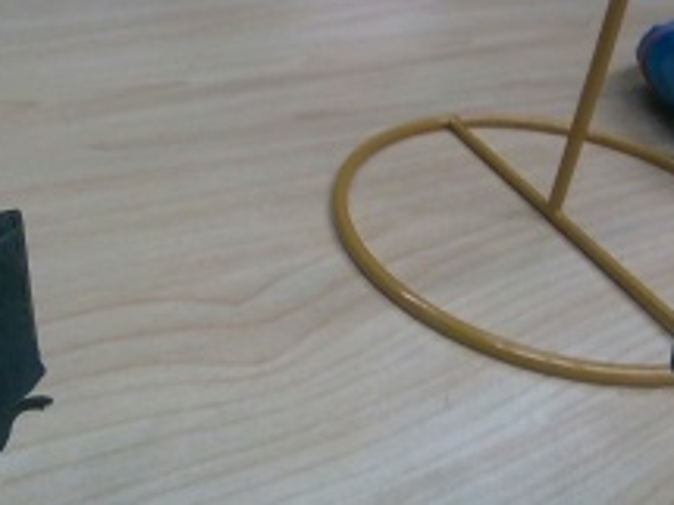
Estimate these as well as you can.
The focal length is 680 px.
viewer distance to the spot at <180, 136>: 28.5 cm
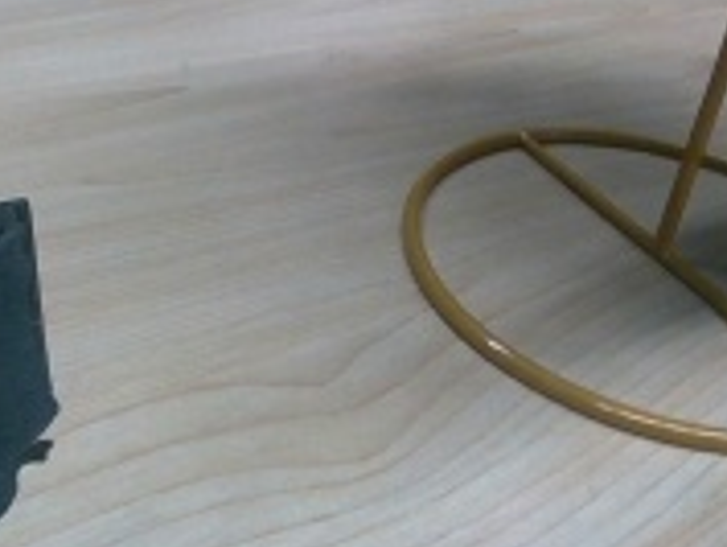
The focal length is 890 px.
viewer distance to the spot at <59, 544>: 17.5 cm
